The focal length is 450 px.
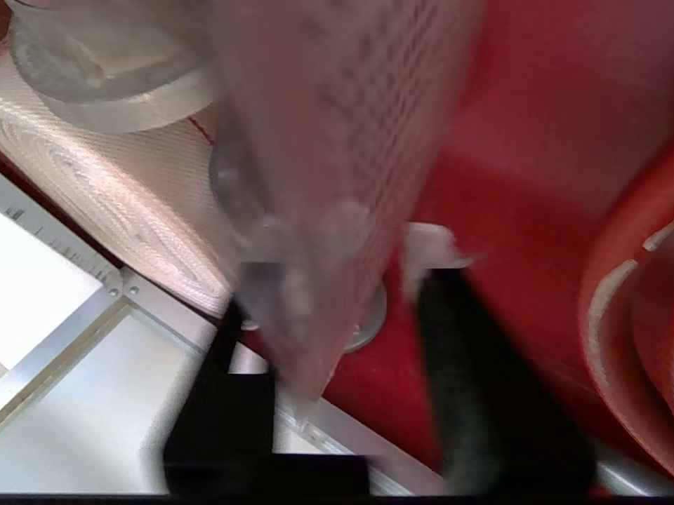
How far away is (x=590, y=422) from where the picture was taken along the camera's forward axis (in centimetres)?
37.3

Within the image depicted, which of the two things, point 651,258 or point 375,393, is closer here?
point 651,258

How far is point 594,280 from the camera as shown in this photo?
0.170m

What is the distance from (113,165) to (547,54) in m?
0.198

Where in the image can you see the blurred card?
[343,141]

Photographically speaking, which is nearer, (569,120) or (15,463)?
(569,120)

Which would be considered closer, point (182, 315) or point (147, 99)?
point (147, 99)

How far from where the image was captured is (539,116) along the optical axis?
0.203 metres

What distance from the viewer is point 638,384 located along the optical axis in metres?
0.205

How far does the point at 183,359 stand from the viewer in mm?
430

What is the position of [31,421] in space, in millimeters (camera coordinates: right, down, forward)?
(-282, 156, 398)

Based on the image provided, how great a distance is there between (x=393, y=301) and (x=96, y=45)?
0.371 metres

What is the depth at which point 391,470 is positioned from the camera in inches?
14.14

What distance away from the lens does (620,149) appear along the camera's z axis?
195 millimetres

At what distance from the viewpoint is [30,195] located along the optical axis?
1.125 ft

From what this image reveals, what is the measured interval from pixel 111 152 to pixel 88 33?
89 millimetres

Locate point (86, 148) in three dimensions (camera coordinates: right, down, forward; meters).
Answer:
(-0.121, -0.050, 0.212)

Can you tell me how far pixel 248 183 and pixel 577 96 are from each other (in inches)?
6.12
